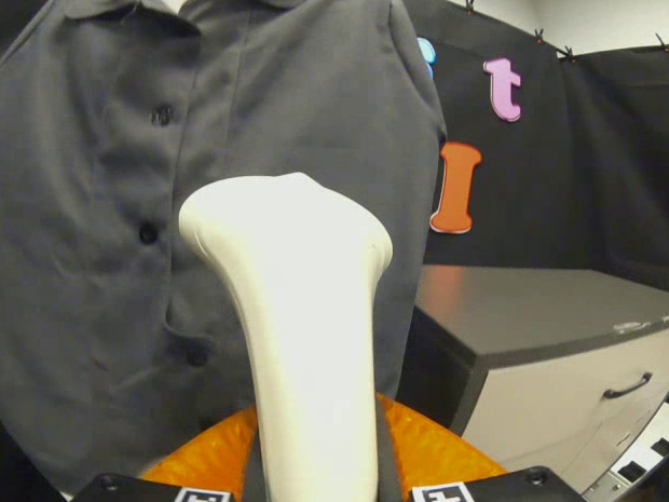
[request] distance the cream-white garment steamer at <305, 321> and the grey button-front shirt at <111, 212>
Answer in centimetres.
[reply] 18.8
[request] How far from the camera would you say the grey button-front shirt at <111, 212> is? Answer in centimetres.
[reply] 21.1
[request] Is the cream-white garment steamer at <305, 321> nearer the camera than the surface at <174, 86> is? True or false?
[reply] true
